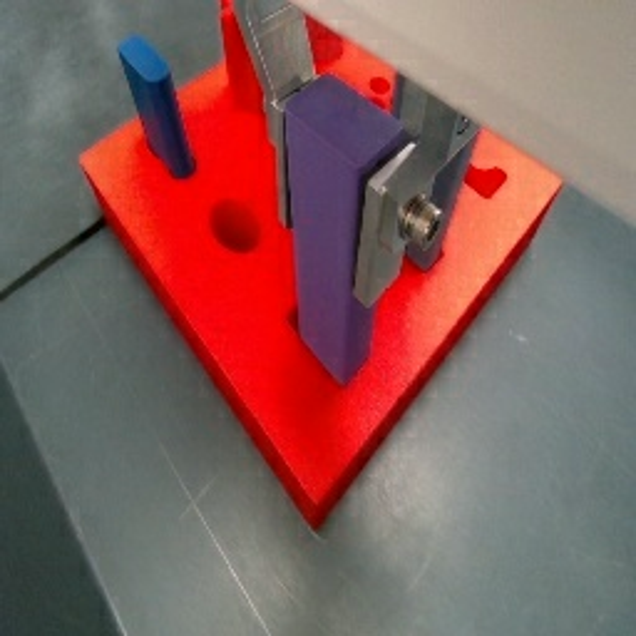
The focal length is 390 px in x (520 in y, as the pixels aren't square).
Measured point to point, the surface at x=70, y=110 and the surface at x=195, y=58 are 4 inches apart.
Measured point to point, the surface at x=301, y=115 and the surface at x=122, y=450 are 7 inches apart.
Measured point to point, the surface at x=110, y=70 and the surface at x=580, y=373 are 14 inches apart.
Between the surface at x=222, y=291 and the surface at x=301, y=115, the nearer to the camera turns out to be the surface at x=301, y=115.
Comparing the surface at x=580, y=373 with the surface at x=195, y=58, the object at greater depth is the surface at x=195, y=58.
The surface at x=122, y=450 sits 9 inches from the camera.
